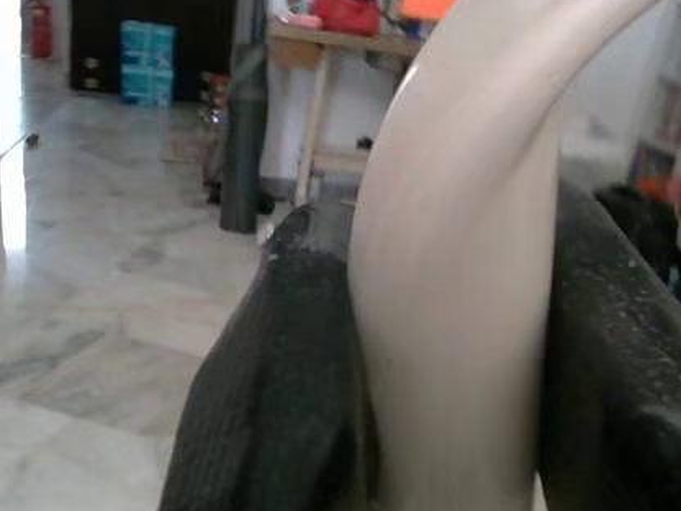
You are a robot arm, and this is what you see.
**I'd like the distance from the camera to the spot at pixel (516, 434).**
Somewhere near 0.071m.

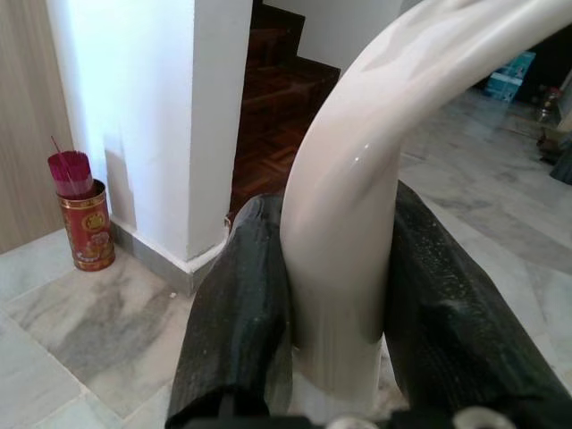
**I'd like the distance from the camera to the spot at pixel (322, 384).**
Somewhere near 0.083m.

